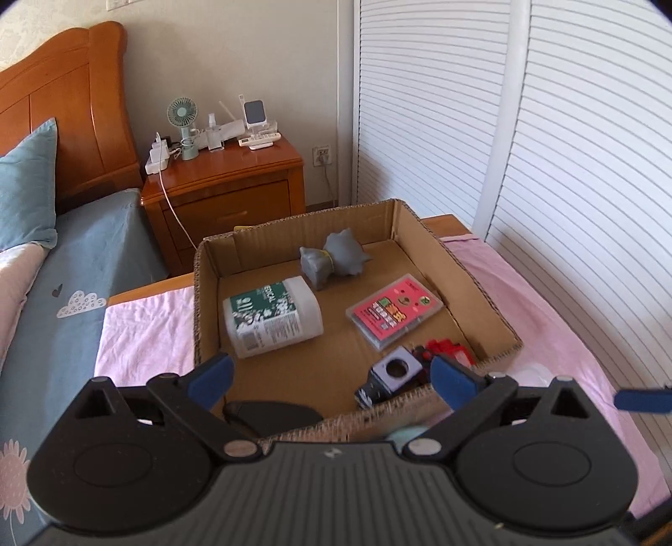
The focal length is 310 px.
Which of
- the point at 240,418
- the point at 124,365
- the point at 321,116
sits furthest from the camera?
the point at 321,116

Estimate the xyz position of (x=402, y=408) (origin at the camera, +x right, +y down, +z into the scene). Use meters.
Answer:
(0.047, 0.084, 0.193)

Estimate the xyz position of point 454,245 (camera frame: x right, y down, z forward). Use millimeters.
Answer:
(177, -53, 424)

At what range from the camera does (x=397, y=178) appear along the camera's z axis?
1.02 meters

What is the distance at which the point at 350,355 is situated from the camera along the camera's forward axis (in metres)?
0.28

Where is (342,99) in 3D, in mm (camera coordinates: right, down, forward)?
(45, -734, 1104)

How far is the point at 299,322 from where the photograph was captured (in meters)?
0.27

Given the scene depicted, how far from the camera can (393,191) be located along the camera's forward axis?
107.2cm

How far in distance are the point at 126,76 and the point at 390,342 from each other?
1151 mm

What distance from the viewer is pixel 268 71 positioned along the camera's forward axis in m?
0.94

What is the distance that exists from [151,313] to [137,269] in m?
0.41

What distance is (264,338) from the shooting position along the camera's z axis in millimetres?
262

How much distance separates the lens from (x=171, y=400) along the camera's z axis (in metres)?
0.07

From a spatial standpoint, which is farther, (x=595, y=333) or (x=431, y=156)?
(x=431, y=156)

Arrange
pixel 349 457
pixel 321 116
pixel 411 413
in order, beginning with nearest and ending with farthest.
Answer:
1. pixel 349 457
2. pixel 411 413
3. pixel 321 116

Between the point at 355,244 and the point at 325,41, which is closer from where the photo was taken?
the point at 355,244

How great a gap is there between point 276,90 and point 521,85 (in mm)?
890

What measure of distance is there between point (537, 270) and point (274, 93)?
1.05 meters

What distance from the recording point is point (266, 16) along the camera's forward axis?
31.13 inches

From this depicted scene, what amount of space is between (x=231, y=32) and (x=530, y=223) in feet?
3.58

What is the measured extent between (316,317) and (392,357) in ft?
0.26

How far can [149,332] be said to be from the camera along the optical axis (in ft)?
1.06

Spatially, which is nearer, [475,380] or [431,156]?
[475,380]
